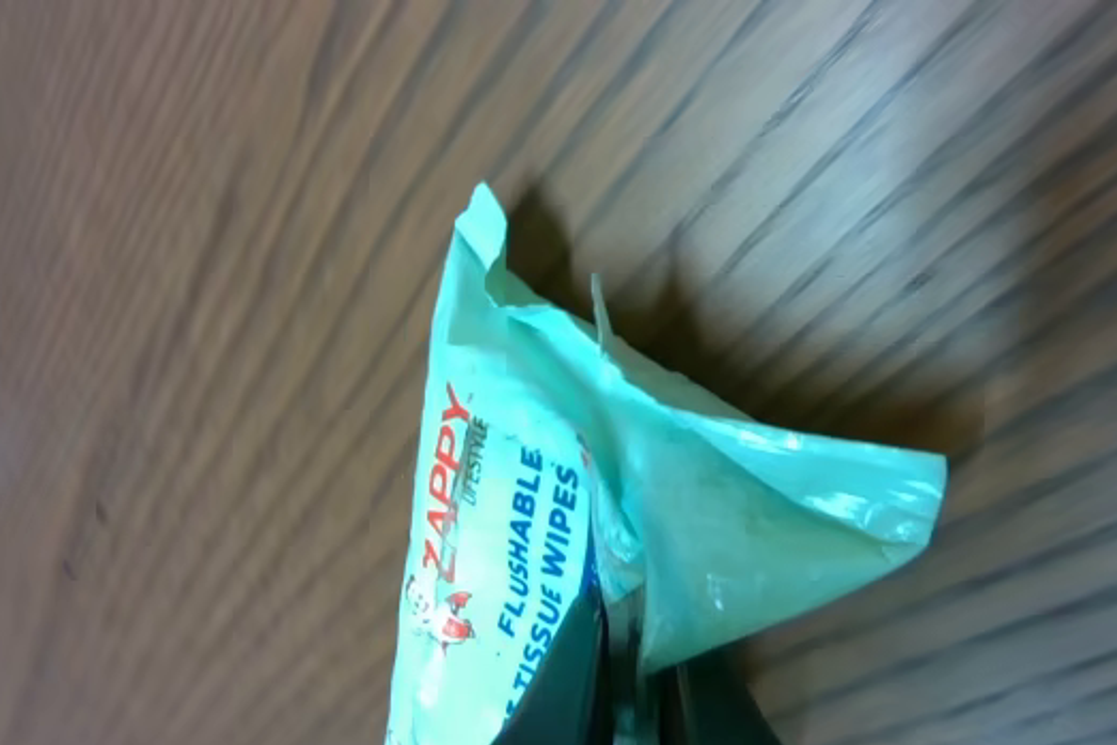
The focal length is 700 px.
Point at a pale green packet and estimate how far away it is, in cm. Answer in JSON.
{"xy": [750, 515], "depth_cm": 8.3}
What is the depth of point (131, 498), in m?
0.190
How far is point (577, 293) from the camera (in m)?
0.115
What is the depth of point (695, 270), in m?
0.106
